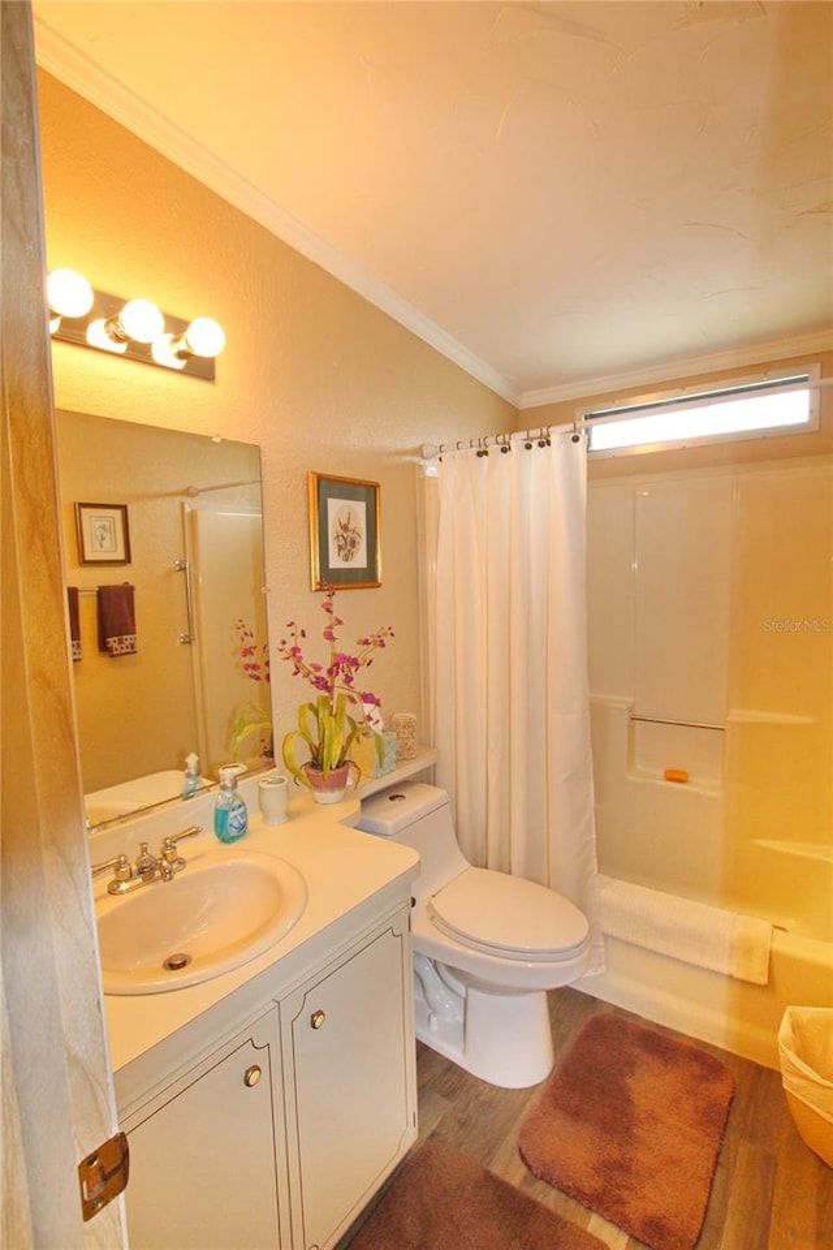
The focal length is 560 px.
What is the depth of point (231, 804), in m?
1.378
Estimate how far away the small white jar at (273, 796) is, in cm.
147.5
